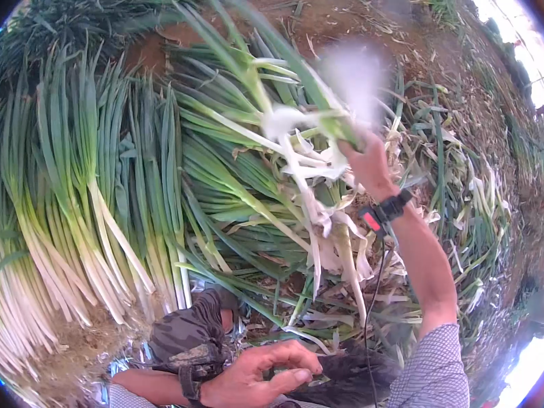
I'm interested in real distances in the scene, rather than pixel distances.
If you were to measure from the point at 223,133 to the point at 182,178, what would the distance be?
7.69 inches

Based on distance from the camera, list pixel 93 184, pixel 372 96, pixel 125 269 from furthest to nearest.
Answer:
pixel 372 96 → pixel 125 269 → pixel 93 184

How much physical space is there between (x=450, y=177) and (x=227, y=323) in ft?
3.682

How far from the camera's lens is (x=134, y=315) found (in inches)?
19.22

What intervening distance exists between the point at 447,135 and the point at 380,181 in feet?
2.734

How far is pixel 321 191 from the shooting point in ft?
1.840

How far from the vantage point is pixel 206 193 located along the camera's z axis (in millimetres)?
623

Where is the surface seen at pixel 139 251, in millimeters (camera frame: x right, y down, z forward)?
(-422, 152, 558)

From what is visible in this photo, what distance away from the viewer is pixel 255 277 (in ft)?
2.242

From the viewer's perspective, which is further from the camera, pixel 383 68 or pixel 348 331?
pixel 383 68

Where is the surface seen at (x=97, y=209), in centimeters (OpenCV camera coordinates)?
(-46.4, 1.6, 41.2)

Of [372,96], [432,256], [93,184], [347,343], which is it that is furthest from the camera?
[372,96]

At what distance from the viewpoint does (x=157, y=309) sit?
1.875 feet

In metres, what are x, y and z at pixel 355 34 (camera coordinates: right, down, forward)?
(0.462, -0.929, 0.793)

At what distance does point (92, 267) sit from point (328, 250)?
68.7 cm

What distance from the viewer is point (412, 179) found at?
662 mm

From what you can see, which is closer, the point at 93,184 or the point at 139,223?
the point at 93,184

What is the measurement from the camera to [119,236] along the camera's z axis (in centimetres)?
47.0

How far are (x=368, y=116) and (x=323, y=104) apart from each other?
480 millimetres

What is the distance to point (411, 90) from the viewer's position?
0.761 meters

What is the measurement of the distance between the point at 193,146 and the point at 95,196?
13.62 inches

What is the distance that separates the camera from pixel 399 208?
293mm

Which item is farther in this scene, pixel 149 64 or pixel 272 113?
pixel 149 64
